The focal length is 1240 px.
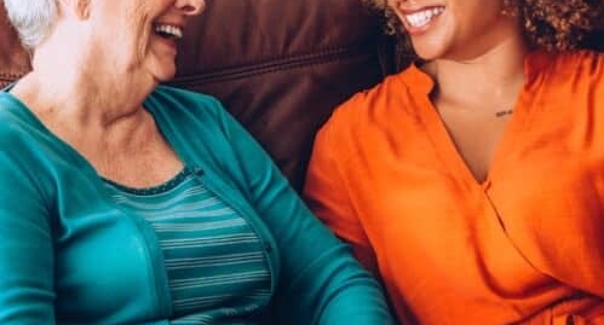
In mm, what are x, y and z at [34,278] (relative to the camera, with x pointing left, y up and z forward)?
(301, -131, 1401)

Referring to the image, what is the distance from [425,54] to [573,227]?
1.07ft

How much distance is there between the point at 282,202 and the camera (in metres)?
1.73

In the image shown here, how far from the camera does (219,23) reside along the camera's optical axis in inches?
74.0

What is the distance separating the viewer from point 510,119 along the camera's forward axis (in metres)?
1.78

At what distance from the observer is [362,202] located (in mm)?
1788

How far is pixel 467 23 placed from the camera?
1.77 metres

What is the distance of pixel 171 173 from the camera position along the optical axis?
1.64 metres

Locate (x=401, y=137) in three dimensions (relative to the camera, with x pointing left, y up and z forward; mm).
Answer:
(-143, 37, 1794)

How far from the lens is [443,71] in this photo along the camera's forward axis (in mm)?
1857

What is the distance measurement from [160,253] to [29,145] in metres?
0.20

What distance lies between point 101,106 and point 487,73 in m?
0.58

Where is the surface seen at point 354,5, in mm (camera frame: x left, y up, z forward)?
(-81, 245, 1933)

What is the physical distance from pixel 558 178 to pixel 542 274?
133 millimetres

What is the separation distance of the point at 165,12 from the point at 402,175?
411 millimetres

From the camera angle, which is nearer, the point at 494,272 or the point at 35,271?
the point at 35,271

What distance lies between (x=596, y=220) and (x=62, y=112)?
0.73 meters

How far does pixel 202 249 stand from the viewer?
1.56 meters

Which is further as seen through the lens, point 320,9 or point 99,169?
point 320,9

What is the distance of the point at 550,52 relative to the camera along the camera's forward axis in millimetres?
1826

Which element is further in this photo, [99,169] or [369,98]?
[369,98]
